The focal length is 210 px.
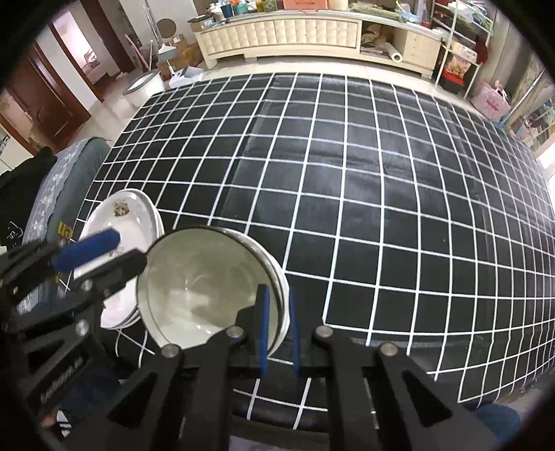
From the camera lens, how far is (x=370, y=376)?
61 mm

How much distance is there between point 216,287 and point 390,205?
210 mm

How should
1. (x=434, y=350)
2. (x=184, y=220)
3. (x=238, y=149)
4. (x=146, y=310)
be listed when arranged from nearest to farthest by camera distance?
(x=146, y=310) < (x=434, y=350) < (x=184, y=220) < (x=238, y=149)

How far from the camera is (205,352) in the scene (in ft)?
0.210

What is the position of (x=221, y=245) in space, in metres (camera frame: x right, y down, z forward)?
(-0.036, 0.006, 0.131)

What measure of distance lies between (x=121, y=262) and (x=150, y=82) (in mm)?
1661

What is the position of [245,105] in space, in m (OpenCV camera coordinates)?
(-0.057, -0.232, 0.325)

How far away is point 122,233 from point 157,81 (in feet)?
5.169

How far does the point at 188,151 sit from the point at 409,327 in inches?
15.24

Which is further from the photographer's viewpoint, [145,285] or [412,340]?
[412,340]

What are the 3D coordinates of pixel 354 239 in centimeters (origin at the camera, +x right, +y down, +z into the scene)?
(8.3, 0.4, 22.0)

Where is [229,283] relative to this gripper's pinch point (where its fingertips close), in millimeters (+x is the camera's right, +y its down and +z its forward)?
(-33, -5, 6)

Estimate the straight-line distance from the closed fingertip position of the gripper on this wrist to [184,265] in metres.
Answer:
0.068

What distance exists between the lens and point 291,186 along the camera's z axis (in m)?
0.253

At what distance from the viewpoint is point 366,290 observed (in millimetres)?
200

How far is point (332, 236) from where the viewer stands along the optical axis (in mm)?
225

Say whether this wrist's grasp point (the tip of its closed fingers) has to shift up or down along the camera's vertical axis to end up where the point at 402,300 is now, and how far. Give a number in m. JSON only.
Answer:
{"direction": "down", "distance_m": 0.032}

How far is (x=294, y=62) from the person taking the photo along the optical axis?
1.097 m

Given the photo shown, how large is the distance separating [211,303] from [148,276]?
5.0 cm

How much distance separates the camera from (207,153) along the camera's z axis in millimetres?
293

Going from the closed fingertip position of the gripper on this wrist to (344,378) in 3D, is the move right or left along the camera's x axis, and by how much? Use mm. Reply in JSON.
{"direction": "right", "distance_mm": 19}

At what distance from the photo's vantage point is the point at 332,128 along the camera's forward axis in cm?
28.0

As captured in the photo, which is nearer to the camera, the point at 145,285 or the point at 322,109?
the point at 145,285

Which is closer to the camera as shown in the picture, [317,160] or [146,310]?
[146,310]

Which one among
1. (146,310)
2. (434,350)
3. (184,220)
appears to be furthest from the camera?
(184,220)

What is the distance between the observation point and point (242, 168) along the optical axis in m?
0.272

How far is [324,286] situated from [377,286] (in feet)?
0.188
